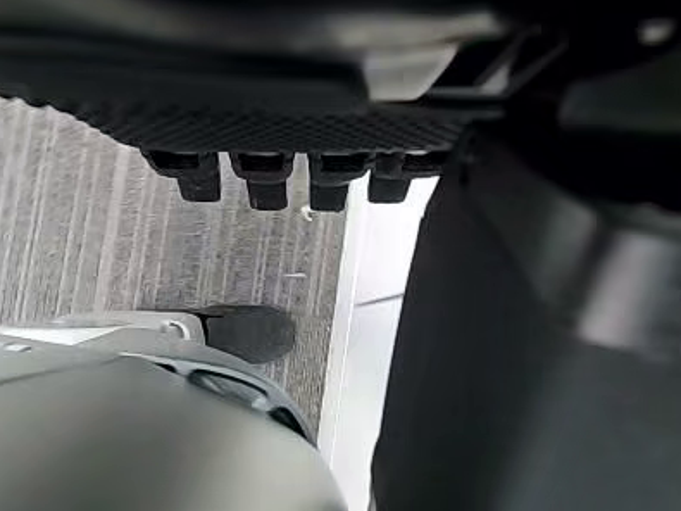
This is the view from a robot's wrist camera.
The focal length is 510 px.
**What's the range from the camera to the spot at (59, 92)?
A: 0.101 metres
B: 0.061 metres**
B

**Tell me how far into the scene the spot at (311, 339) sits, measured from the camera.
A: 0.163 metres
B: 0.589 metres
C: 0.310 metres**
B

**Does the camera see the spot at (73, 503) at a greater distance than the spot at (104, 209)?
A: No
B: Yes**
A

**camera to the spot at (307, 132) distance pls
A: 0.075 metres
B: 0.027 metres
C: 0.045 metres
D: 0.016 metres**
A

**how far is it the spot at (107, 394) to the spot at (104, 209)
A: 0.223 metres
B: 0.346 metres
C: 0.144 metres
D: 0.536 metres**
D

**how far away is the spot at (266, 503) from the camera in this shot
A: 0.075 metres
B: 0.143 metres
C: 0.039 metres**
A

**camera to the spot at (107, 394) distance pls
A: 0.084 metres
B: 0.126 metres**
A

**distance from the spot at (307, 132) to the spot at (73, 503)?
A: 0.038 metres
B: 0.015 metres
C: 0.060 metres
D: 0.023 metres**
C

